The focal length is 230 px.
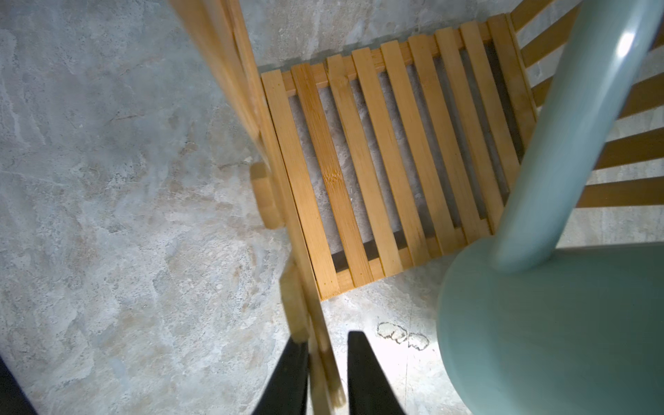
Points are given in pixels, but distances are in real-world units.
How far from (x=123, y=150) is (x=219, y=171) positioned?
3.57 inches

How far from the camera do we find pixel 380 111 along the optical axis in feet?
0.787

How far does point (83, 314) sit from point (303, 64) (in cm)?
30.5

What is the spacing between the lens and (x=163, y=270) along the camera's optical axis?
0.223 metres

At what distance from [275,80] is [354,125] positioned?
8.7 centimetres

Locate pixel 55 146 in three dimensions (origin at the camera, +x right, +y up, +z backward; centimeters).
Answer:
(-25.5, 5.6, -21.7)

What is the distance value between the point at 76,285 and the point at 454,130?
404 mm

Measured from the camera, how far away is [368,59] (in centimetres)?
23.9

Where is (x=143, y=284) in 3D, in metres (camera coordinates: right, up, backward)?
(-0.176, -0.066, -0.221)

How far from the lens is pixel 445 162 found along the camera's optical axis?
0.245 metres

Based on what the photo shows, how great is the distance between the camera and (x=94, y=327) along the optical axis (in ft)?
0.705

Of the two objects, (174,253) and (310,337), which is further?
(174,253)

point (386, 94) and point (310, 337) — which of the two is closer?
point (310, 337)

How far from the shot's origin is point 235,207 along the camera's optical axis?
23.1cm

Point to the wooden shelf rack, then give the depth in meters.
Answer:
[377, 160], 0.248 meters

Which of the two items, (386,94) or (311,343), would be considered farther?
(386,94)

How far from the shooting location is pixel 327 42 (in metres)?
0.246

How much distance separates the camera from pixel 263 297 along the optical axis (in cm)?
23.2
